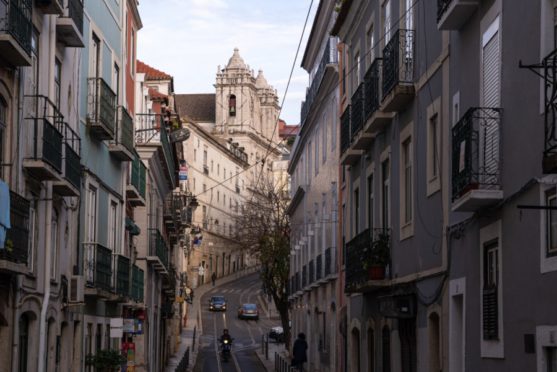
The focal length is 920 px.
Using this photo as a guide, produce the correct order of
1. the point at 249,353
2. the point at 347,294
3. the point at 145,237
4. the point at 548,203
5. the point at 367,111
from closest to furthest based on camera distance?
the point at 548,203
the point at 367,111
the point at 347,294
the point at 145,237
the point at 249,353

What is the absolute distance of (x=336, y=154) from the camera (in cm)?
2922

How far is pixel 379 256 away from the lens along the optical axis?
18641 mm

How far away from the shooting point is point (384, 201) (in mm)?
19453

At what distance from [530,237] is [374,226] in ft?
33.7

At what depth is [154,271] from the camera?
3725cm

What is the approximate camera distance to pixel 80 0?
18.7 metres

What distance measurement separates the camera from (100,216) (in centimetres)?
2184

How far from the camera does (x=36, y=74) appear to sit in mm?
15156

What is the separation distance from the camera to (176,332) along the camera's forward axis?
5628cm

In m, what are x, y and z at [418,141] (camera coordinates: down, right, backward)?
(-0.78, 2.47, -16.27)

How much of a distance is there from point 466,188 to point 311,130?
2632 cm

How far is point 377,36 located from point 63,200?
773 cm

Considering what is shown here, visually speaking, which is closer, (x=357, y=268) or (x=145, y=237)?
(x=357, y=268)

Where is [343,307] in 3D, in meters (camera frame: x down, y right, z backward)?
(3.43, 1.82, -26.03)

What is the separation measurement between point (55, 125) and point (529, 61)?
8982mm

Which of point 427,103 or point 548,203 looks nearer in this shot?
point 548,203

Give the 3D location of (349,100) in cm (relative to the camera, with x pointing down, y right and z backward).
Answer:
(-223, 185, -2406)

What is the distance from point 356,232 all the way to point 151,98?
17.3 meters

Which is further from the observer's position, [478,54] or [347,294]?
[347,294]

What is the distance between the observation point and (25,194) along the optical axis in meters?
14.4

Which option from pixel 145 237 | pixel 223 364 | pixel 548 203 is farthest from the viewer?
pixel 223 364

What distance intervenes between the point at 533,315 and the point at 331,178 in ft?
67.8
